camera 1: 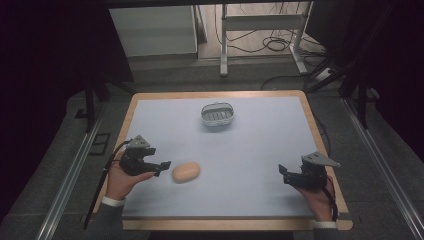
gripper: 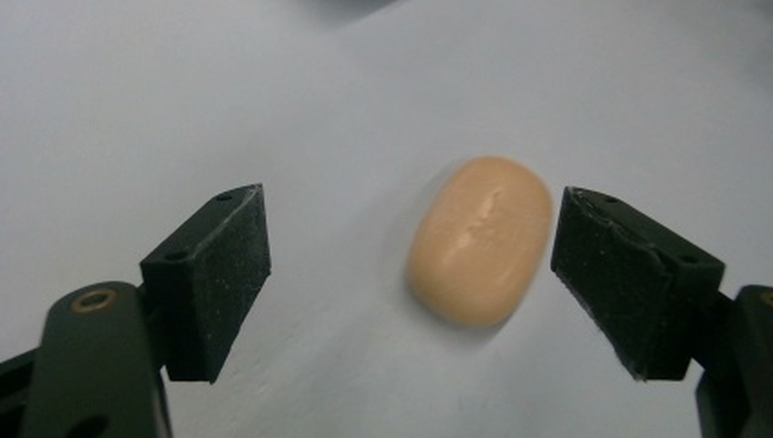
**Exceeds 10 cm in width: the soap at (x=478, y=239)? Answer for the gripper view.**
no

